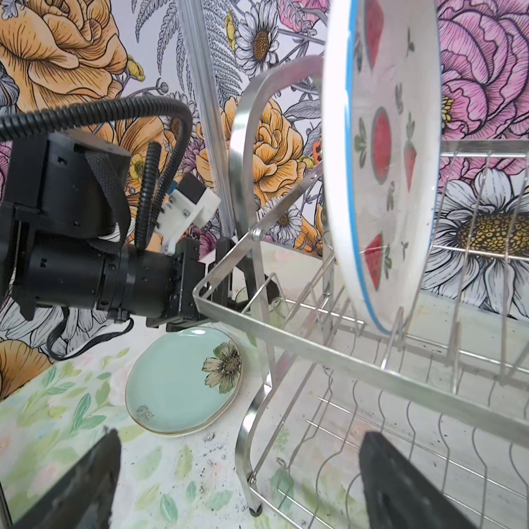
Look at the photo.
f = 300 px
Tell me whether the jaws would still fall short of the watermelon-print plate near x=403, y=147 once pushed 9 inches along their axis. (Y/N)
N

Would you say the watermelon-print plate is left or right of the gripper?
right

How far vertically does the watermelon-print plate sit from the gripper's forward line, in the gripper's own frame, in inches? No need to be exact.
3 inches up

